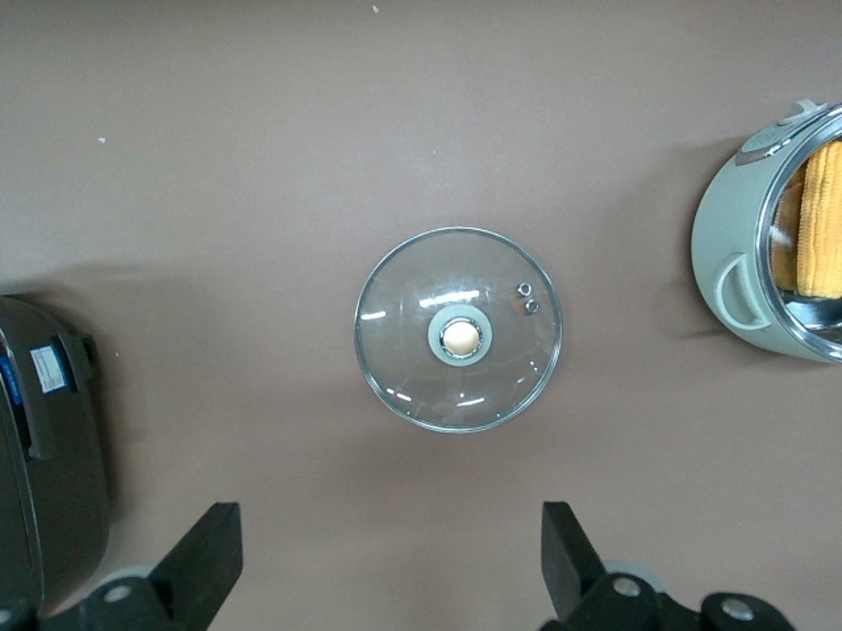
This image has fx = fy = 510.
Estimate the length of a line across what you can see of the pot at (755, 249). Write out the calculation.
True size ~ 22.5 cm
Edges: (766, 126), (766, 349)
Size in pixels = 349 - 126 = 223 px
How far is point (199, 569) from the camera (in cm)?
12.2
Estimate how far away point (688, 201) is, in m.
0.570
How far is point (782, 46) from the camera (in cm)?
54.8
